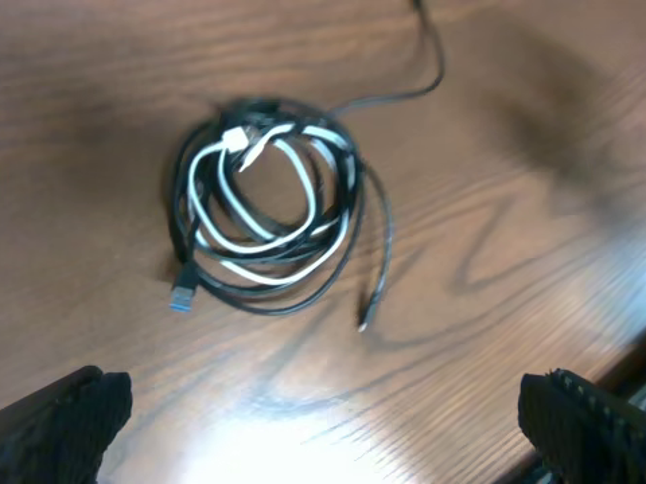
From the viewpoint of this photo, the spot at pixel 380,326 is 0.345 m away.
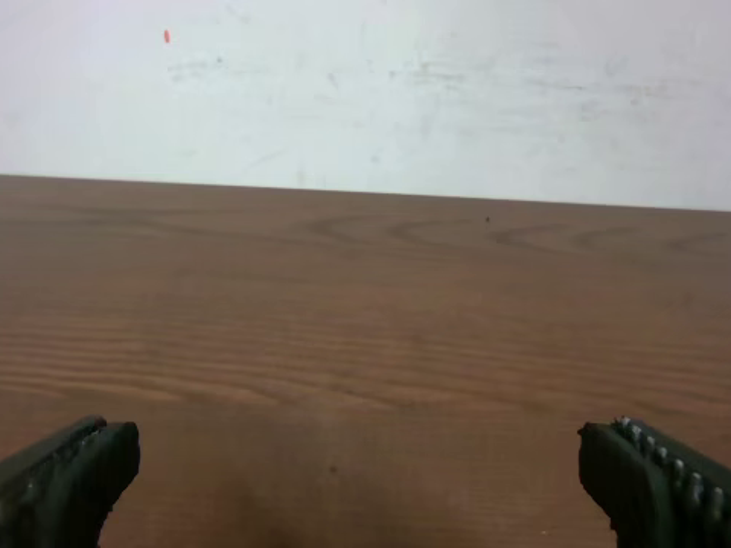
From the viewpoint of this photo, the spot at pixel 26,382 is 0.319 m away.
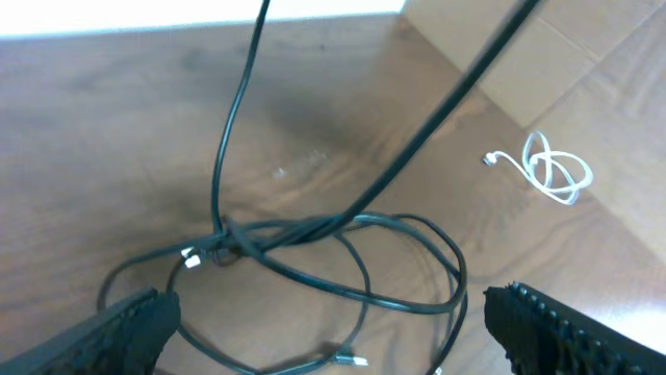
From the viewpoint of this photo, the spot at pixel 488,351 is 0.377 m away.
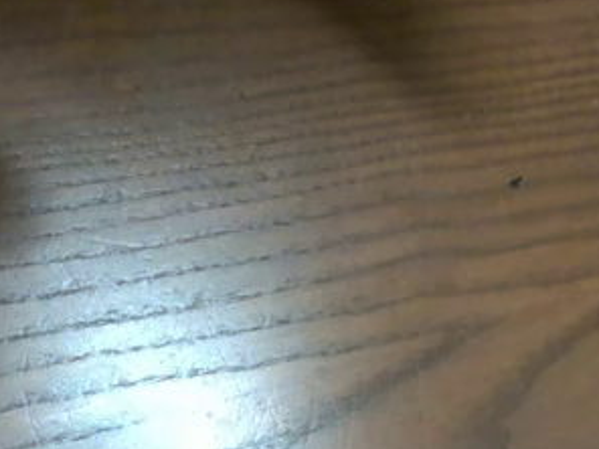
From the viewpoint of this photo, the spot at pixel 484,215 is 0.167 m away.
